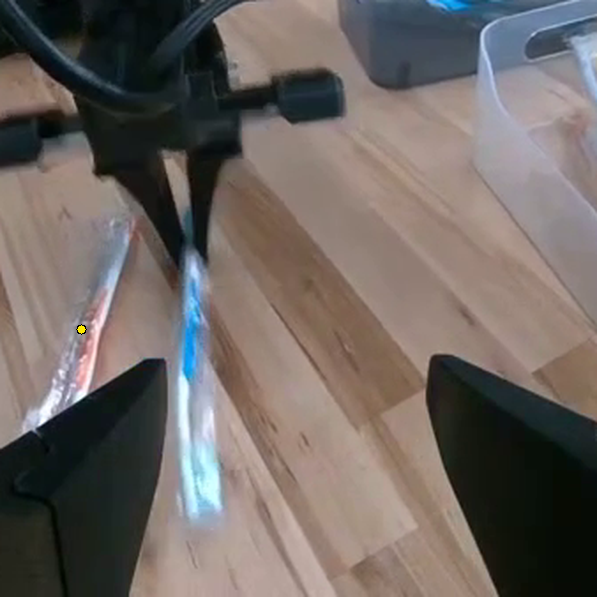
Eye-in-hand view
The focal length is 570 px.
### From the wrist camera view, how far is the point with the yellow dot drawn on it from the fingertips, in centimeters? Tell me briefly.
23.4cm in a straight line.

